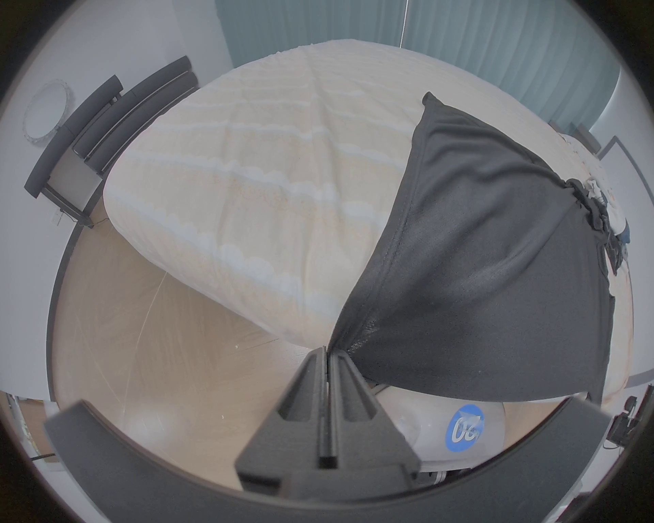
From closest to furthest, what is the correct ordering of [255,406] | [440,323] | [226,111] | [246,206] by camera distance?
1. [440,323]
2. [246,206]
3. [226,111]
4. [255,406]

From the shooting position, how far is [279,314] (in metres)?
0.128

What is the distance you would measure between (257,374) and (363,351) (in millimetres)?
510

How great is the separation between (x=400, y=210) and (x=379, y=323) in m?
0.087

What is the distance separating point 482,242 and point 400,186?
3.52 inches

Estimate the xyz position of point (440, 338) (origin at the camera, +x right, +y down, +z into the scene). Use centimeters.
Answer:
(8.4, 5.7, 10.9)

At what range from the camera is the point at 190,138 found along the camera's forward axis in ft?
0.610

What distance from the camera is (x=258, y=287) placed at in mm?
126

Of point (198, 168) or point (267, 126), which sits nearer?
point (198, 168)

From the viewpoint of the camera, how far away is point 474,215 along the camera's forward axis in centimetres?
12.7

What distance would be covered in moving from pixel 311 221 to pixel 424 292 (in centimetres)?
9.8

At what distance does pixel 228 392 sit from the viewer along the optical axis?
0.440m

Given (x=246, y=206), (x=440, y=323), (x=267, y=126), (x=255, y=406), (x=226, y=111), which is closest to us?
(x=440, y=323)

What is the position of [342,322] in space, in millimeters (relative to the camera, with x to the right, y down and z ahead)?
(10, 36, 102)

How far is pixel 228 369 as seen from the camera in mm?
467

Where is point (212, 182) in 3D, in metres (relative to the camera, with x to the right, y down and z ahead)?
(-0.114, -0.079, 0.150)

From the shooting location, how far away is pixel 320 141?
0.538 feet

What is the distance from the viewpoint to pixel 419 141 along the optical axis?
0.543 feet

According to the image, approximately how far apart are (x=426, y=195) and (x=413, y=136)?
102 mm

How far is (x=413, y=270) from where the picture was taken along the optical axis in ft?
0.382

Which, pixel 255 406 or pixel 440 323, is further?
pixel 255 406

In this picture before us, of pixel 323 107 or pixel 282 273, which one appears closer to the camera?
pixel 282 273

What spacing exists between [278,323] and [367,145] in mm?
195
